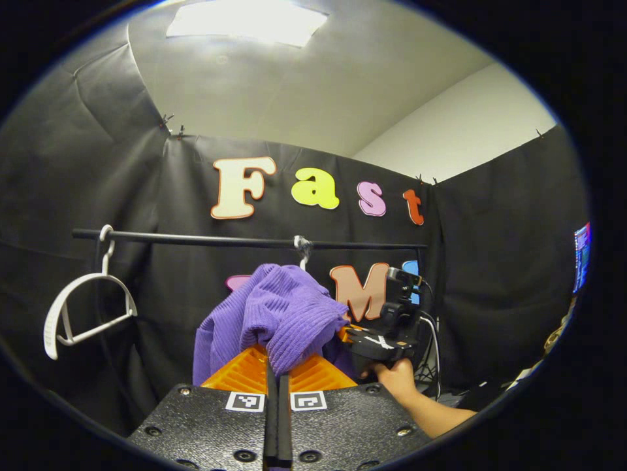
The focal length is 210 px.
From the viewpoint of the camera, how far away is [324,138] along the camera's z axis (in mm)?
2140

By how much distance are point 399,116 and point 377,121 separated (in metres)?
0.269

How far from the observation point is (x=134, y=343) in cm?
38.4

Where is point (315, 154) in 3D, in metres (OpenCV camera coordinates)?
(0.025, -0.479, 1.014)

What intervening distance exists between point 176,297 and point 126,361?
1.039ft

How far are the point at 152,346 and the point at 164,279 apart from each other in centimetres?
26.7

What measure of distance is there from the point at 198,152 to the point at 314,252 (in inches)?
28.02

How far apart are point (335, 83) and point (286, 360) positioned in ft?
6.939

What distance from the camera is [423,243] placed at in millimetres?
1069

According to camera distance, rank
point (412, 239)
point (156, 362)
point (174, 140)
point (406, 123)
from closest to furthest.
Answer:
point (156, 362) < point (174, 140) < point (412, 239) < point (406, 123)

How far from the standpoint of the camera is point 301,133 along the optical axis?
2.049 m

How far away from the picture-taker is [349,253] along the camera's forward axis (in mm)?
821

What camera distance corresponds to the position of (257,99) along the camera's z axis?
1.513 m

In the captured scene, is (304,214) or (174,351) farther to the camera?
(304,214)

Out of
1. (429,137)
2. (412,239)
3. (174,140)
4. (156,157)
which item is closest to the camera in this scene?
(156,157)

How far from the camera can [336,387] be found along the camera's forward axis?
76 mm

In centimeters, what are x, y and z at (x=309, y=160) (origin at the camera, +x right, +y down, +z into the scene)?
(-1.0, -41.9, 97.2)

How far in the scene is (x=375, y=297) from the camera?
0.808 metres

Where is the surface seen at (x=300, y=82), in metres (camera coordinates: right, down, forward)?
(-0.037, -1.549, 1.382)

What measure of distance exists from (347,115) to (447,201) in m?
1.412

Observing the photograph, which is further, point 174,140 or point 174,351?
point 174,140

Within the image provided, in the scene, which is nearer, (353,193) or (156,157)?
(156,157)

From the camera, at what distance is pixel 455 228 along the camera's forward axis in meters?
1.059
